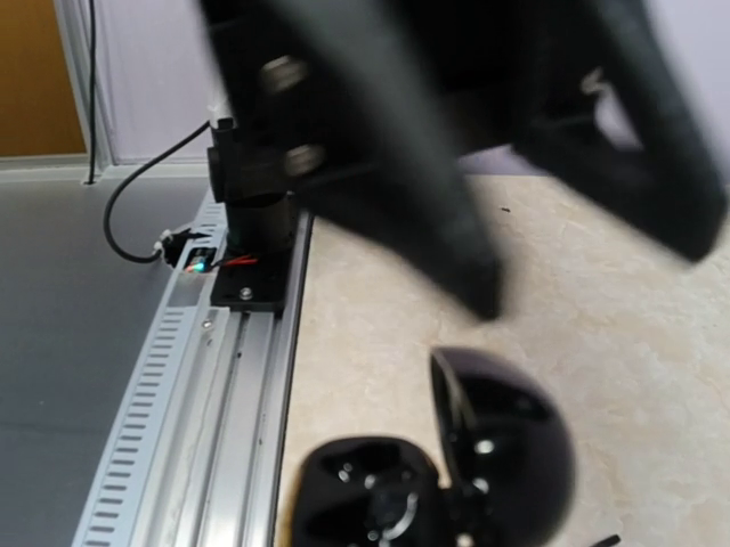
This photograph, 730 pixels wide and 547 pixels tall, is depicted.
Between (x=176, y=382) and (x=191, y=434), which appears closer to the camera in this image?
(x=191, y=434)

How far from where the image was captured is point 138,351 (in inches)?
18.96

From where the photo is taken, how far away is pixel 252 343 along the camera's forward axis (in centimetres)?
49.2

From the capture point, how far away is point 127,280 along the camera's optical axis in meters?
0.560

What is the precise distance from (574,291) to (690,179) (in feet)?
1.610

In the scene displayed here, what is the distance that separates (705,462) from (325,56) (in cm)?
43.5

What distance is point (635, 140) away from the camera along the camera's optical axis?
0.314 ft

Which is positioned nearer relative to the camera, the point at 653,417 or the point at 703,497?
the point at 703,497

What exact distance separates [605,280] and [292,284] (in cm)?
31.3

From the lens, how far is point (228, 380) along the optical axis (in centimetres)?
45.8

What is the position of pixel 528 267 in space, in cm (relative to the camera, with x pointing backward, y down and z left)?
(-58.0, -0.7, -17.2)

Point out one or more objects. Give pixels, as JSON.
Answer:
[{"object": "case", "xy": [456, 472]}]

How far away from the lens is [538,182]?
2.373ft

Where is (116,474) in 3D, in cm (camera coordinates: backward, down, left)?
(-38.1, 14.2, 17.1)

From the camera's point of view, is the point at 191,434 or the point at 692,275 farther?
the point at 692,275

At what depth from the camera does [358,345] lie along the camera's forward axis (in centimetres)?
49.0

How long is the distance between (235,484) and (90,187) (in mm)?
501

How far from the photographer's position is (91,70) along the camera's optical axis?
66.4 cm
